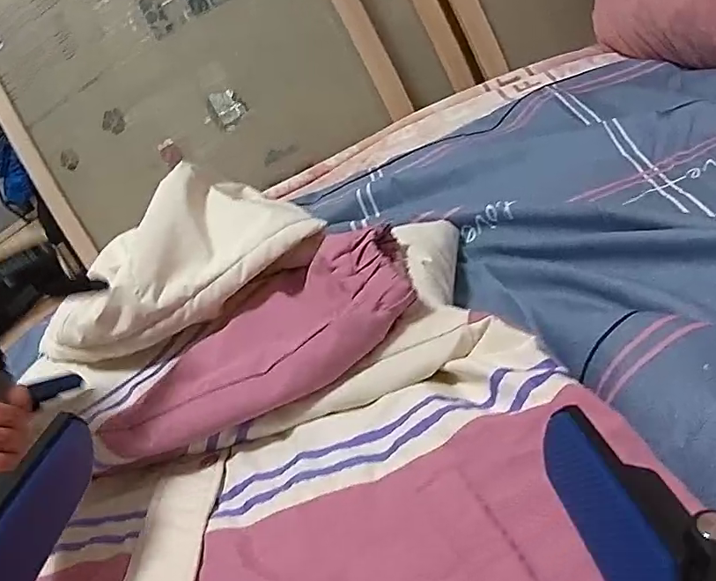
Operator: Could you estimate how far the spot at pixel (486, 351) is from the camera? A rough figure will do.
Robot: The spot at pixel (486, 351) has a depth from the camera of 309 mm.
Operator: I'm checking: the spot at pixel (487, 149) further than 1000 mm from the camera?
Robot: No
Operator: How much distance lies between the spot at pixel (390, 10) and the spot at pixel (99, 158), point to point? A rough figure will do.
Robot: The actual distance between the spot at pixel (390, 10) and the spot at pixel (99, 158) is close to 704 mm.
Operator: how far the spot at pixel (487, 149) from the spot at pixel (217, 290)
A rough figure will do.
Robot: The distance of the spot at pixel (487, 149) from the spot at pixel (217, 290) is about 406 mm.
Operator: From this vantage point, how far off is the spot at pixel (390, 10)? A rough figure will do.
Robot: Relative to the camera, the spot at pixel (390, 10) sits at a depth of 1011 mm.
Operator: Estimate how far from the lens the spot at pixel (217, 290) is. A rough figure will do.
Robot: Along the camera's viewing axis, the spot at pixel (217, 290) is 412 mm out.
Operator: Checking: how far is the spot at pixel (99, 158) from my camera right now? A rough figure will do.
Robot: The distance between the camera and the spot at pixel (99, 158) comes out to 1072 mm.
